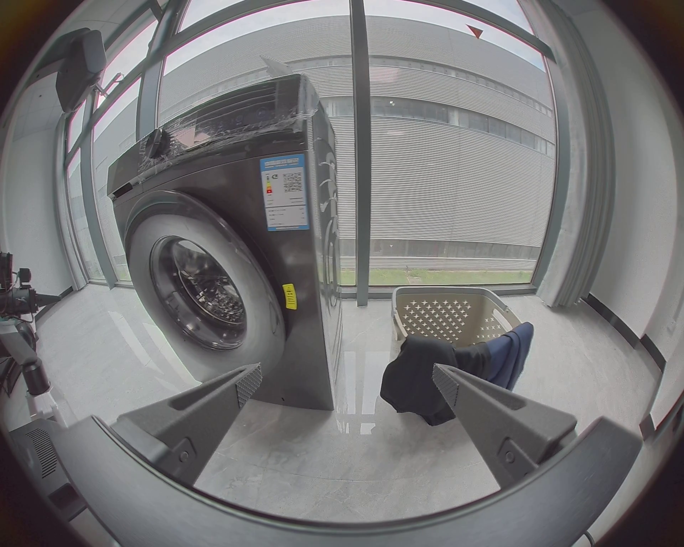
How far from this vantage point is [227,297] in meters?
0.448

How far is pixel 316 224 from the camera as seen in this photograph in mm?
275

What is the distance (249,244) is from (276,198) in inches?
3.23

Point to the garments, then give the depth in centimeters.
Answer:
(421, 378), 36.6 centimeters

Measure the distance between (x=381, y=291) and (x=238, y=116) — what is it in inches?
42.70

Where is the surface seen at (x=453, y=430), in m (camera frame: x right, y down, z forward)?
(0.359, 0.507, 0.429)

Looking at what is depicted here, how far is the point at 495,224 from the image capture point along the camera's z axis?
975 millimetres

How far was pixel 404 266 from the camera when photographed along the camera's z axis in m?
1.135

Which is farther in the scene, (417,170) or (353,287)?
(353,287)

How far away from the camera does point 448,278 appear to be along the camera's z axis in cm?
115.9

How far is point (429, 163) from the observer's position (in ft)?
2.828

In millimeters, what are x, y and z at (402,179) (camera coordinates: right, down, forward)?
(327, -508, 912)

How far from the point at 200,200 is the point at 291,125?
0.638 feet

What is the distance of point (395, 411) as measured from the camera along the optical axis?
0.523 m

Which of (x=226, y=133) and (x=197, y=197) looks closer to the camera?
(x=226, y=133)

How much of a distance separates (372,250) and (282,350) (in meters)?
0.878

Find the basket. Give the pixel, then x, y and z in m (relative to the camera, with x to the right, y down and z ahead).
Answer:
[456, 314], at (0.422, 0.153, 0.611)

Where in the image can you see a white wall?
(634, 213)

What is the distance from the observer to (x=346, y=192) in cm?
90.7
